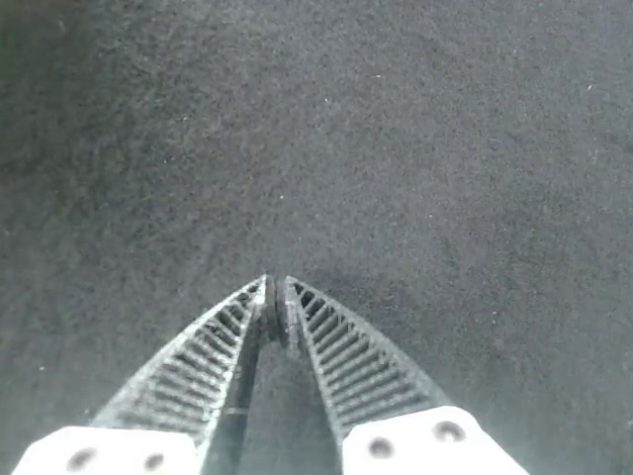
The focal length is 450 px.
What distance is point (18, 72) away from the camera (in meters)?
0.15

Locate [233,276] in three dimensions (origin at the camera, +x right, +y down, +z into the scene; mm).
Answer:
(-26, 16, 152)

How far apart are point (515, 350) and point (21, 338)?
0.543 ft

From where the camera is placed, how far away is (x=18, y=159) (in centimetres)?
14.6

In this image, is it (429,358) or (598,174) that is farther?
(598,174)

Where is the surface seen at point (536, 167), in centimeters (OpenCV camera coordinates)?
(9.0, -2.5, 18.1)

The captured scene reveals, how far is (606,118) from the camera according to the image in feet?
0.63

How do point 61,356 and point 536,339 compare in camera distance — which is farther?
point 536,339

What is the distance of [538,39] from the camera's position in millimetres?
193

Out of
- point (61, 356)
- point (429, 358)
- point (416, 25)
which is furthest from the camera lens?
point (416, 25)

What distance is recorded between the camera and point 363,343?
10.1cm

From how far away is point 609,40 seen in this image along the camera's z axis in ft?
0.66

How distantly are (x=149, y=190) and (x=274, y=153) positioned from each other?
0.04 metres

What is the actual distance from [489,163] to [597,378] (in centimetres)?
9.0

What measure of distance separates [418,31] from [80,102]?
13.1cm

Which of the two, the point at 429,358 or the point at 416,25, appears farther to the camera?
the point at 416,25

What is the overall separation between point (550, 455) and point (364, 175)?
120 mm

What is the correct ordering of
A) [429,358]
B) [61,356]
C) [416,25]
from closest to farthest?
[61,356]
[429,358]
[416,25]

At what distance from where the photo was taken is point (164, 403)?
0.279 ft

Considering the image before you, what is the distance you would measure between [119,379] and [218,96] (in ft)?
0.33

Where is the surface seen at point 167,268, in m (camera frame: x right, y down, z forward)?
(-0.047, 0.013, 0.149)

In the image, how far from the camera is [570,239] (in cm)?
17.8

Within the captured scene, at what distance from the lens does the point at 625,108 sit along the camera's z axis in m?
0.19
